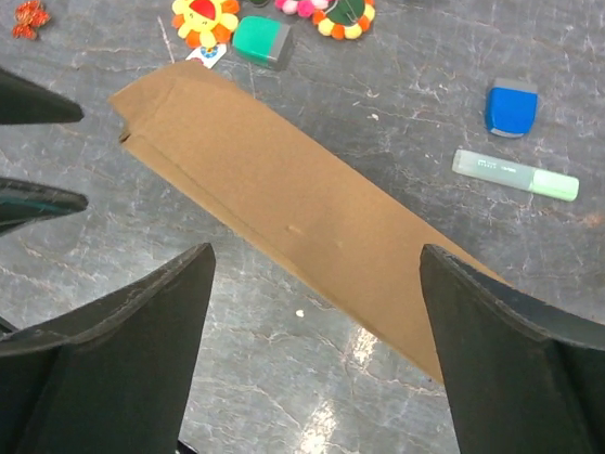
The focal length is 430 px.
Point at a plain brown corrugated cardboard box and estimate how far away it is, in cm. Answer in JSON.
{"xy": [213, 140], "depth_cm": 21.8}
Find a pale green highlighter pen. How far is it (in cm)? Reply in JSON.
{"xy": [533, 180], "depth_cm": 39.2}
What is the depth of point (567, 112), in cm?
41.9
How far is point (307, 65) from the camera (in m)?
0.434
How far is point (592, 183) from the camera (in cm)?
40.6
